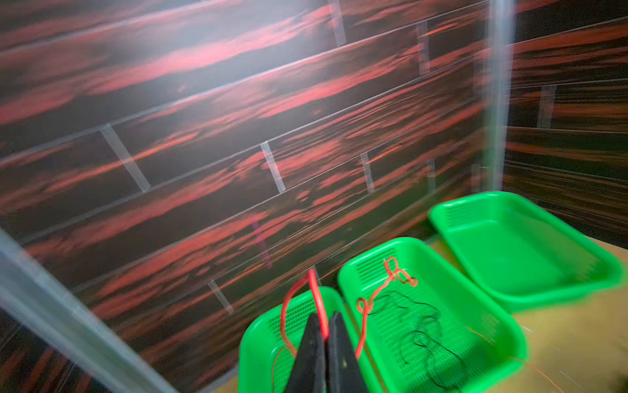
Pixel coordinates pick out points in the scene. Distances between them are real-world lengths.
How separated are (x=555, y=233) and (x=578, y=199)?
0.183 meters

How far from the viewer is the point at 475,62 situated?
646 millimetres

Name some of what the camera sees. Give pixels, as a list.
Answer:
- red cable (318, 295)

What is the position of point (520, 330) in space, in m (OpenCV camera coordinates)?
(0.355, 0.220, 0.398)

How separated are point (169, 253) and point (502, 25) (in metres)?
1.009

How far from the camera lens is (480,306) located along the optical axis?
0.468 metres

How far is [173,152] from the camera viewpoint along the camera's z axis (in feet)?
1.326

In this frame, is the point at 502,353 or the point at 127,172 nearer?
the point at 127,172

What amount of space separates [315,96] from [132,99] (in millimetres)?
322

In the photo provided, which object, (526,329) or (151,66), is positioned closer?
(151,66)

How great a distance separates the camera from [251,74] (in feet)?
1.360

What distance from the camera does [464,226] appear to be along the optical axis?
0.757m

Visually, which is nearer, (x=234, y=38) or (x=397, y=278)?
(x=234, y=38)

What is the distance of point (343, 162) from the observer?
0.553 meters

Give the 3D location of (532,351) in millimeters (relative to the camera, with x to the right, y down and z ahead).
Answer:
(422, 286, 444)

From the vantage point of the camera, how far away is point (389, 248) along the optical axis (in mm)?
673

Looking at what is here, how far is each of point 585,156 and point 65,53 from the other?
1.108m

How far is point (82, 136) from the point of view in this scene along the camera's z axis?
35.1cm
